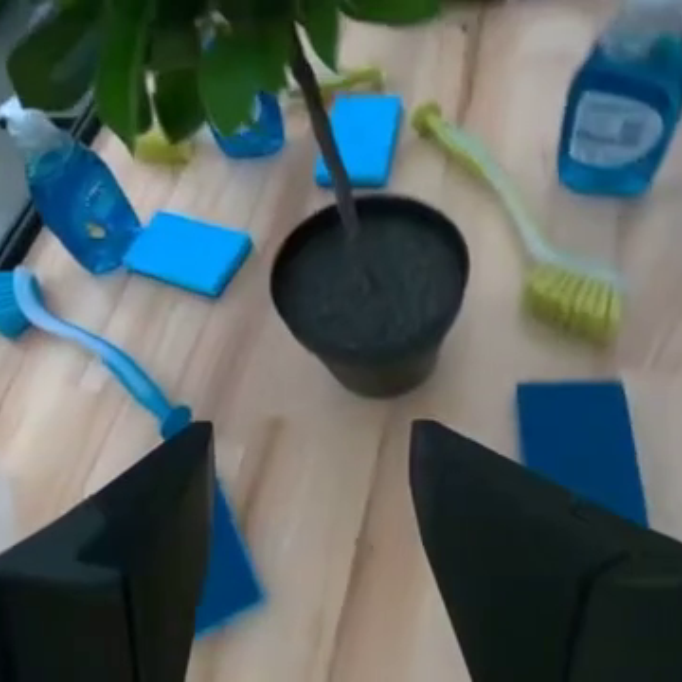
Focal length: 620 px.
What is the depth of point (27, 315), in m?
0.539
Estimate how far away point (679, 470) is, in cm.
36.2
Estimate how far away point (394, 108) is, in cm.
56.3
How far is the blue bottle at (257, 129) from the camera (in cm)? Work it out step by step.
Real size ≈ 6.8 cm
Opposite edges: (223, 152), (281, 113)
Size in the image = √((281 − 223)² + (152 − 113)²) = 70 px
Distance = focal length × real size / size in the image = 620 × 6.8 / 70 = 60.2 cm
